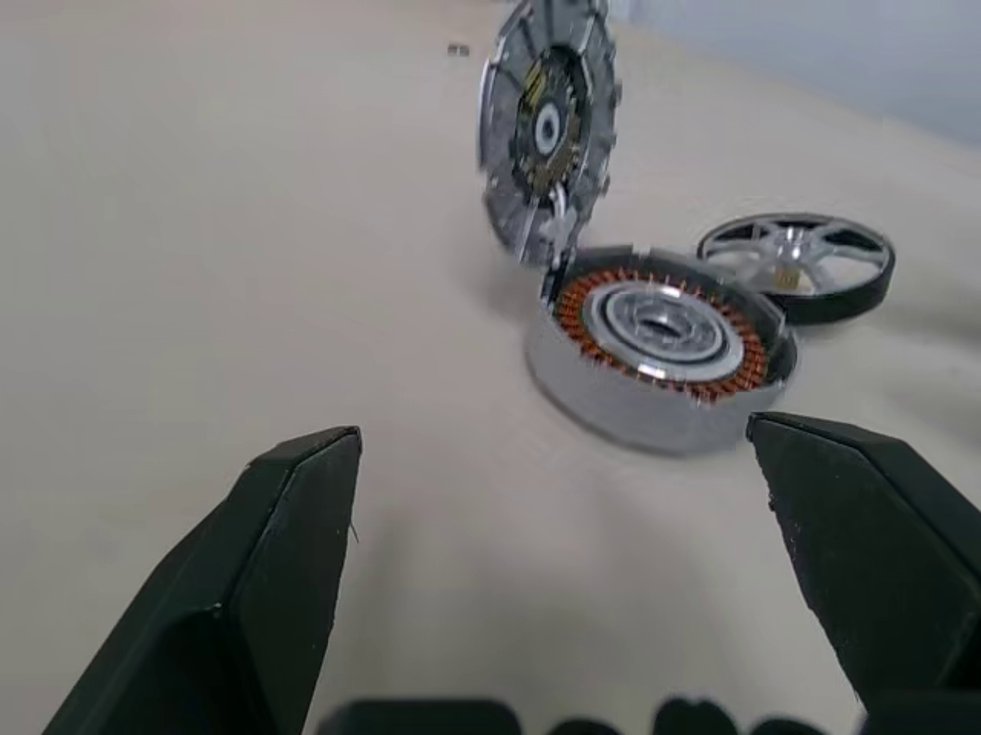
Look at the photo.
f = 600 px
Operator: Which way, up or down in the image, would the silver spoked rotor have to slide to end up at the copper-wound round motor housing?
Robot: Down
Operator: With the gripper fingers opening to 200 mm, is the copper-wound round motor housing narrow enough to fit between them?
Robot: Yep
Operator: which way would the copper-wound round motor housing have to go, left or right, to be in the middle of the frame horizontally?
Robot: Left
